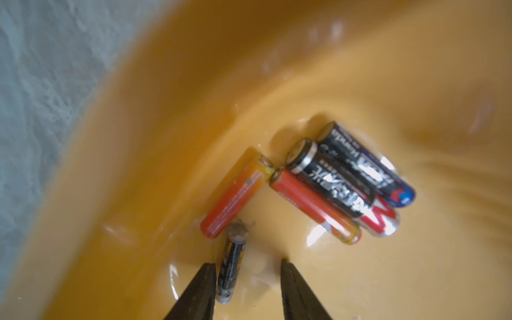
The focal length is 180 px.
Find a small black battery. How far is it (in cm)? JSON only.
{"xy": [231, 266], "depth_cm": 8.8}
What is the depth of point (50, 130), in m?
0.081
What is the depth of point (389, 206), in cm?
7.5
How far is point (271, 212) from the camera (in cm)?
8.4
